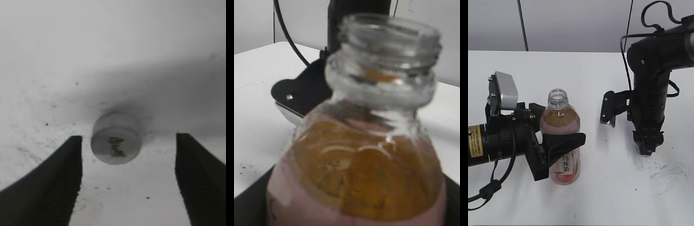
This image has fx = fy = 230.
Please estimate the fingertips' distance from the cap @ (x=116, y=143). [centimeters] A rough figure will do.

1 cm

